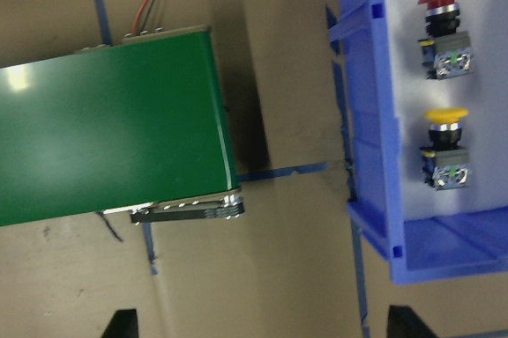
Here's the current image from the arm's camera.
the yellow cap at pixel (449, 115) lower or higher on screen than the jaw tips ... higher
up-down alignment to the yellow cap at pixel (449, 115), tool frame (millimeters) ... up by 85
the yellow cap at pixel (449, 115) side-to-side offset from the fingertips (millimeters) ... right by 192
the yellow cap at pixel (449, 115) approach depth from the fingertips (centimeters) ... 23.6
